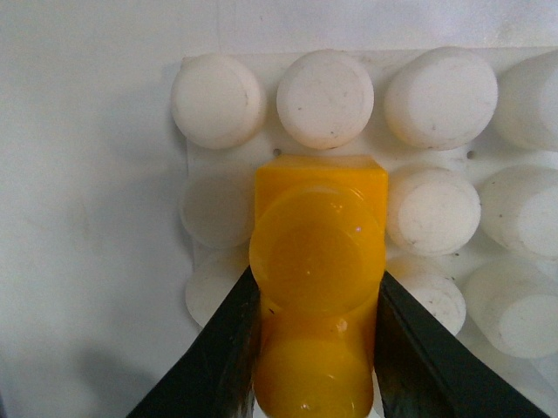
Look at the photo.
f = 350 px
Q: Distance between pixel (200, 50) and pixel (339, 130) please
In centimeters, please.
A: roughly 6.0 centimeters
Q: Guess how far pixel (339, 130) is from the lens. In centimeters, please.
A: roughly 9.6 centimeters
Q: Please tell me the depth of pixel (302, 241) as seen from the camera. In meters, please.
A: roughly 0.071 meters
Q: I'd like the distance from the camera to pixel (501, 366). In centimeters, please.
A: roughly 11.8 centimeters
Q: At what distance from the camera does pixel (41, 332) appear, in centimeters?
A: roughly 16.5 centimeters
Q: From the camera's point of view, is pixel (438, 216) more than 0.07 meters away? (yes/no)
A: yes
